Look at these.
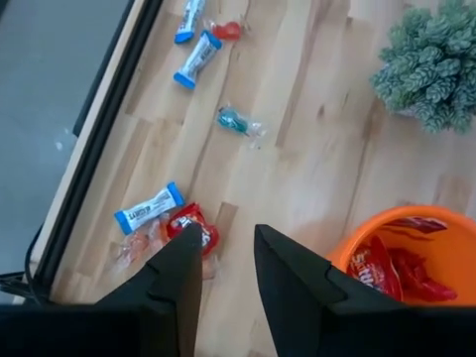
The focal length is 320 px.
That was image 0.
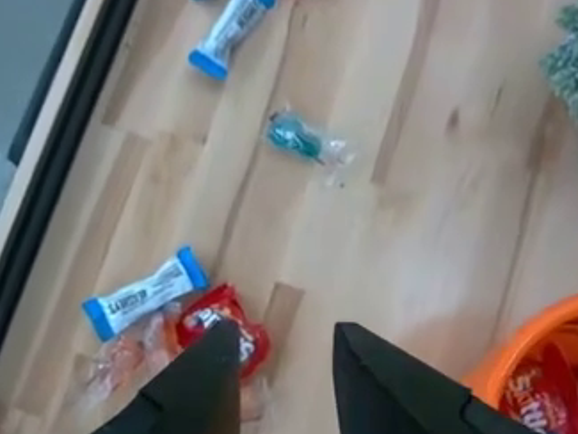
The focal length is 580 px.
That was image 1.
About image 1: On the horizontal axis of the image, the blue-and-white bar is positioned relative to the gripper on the left.
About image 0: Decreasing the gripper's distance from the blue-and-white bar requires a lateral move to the left.
